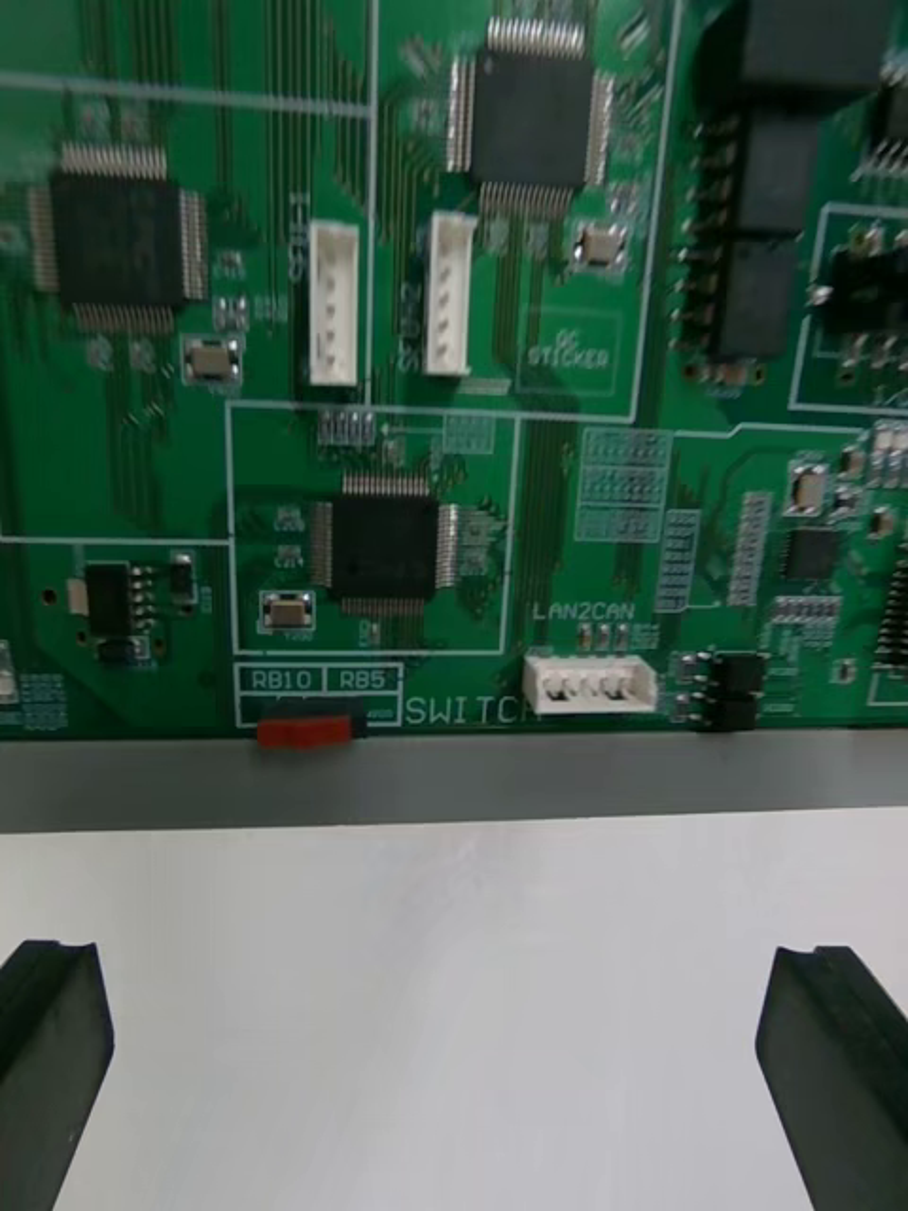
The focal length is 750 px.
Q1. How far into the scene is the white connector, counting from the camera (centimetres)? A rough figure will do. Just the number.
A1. 8

